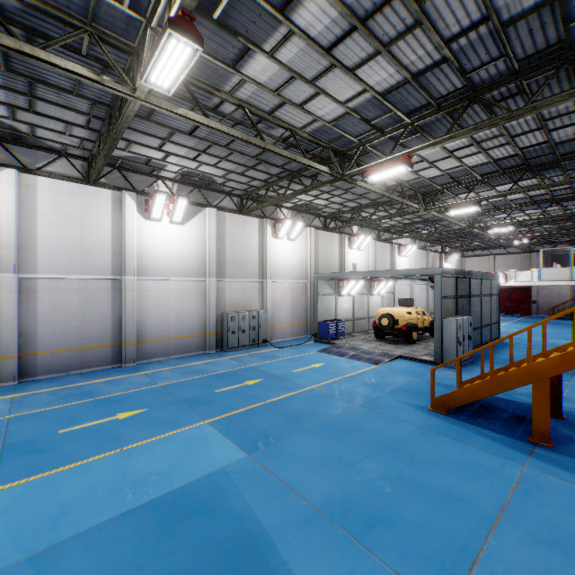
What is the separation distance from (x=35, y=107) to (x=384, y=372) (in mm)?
15405

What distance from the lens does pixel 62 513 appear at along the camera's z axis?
4.60 meters

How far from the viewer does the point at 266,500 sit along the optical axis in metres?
4.88

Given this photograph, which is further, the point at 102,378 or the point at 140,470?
the point at 102,378

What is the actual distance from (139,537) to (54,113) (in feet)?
38.6

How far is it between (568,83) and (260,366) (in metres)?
13.9

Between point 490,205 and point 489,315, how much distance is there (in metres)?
7.54

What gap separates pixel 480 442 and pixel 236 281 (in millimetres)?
13472

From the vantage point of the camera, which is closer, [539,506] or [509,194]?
[539,506]

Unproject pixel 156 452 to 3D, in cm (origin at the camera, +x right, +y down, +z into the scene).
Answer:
(-287, 362, 631)

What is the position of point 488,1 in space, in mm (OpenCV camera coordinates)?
(3855, -5494, 5520)

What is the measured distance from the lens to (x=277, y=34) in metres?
6.33

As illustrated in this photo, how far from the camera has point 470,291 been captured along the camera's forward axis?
1570cm

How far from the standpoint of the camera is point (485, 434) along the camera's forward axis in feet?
23.2

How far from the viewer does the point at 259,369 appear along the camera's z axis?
12648mm

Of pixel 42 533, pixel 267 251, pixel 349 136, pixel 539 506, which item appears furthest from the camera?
pixel 267 251

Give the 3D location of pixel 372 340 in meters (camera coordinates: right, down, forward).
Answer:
(5.41, 3.41, 18.33)

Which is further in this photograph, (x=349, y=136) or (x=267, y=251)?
(x=267, y=251)

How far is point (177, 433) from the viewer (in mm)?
7125

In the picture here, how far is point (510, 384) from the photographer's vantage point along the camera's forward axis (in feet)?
23.3

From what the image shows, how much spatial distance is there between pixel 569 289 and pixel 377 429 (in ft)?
135

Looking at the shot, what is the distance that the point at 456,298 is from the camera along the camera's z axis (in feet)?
47.2

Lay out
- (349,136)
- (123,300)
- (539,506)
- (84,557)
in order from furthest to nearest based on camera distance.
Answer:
(123,300), (349,136), (539,506), (84,557)
